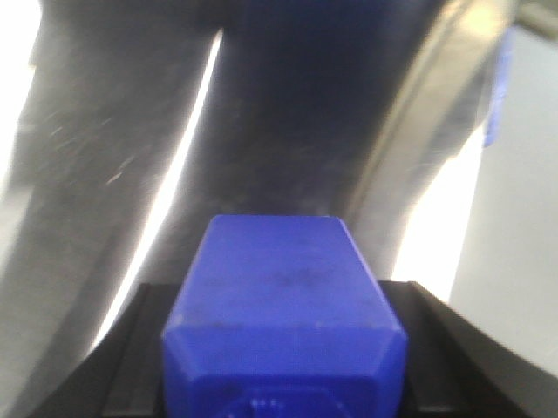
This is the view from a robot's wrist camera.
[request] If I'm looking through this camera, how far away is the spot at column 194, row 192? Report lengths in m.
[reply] 0.293m or so.
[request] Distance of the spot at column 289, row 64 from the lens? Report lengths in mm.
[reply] Approximately 378mm.
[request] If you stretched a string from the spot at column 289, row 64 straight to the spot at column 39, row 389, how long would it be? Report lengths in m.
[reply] approx 0.297m
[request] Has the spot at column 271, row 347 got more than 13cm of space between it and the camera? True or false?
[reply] False
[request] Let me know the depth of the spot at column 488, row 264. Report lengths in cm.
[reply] 100.8cm.
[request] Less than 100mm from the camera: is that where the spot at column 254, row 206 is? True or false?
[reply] False
